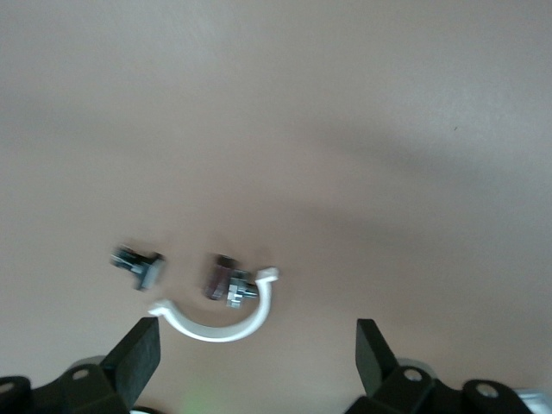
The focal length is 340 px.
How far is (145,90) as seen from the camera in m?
0.400

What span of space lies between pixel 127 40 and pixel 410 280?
0.496 metres

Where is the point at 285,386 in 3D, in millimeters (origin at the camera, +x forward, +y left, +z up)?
(585, -11, -310)

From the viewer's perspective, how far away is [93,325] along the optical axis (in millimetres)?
532

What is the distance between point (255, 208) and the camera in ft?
1.505

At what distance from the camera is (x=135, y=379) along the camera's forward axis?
5.00 inches

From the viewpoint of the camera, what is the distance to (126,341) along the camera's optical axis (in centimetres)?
12.6

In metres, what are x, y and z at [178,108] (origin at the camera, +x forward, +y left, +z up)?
(0.409, 0.122, 0.126)

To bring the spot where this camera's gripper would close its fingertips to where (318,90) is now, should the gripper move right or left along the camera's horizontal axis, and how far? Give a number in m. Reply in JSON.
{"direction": "right", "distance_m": 0.058}

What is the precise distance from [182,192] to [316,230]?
0.630ft

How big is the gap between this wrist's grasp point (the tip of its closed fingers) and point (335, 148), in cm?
31.2

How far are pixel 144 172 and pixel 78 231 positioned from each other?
13.6 centimetres

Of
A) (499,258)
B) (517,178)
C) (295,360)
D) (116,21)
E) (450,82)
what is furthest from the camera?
(295,360)

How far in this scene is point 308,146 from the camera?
16.82 inches

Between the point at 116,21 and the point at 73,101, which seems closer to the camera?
the point at 116,21

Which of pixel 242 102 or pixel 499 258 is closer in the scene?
pixel 242 102

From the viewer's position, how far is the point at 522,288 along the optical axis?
0.511m

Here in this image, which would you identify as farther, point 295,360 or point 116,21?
point 295,360

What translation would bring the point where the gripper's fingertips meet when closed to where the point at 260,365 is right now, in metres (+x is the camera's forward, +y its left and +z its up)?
(0.401, 0.021, -0.200)

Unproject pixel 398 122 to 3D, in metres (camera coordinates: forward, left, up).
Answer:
(0.417, -0.149, 0.110)

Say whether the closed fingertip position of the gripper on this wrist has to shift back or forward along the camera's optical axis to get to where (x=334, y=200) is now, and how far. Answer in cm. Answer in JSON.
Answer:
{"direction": "forward", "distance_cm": 29.1}

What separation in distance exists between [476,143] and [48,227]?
591 millimetres

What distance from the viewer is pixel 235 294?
1.603 ft

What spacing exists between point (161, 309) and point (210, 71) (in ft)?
1.143

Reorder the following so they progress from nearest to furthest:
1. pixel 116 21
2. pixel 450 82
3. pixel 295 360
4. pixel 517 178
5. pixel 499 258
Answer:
pixel 116 21 → pixel 450 82 → pixel 517 178 → pixel 499 258 → pixel 295 360

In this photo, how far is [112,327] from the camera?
1.752 ft

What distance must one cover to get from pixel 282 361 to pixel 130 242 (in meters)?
0.315
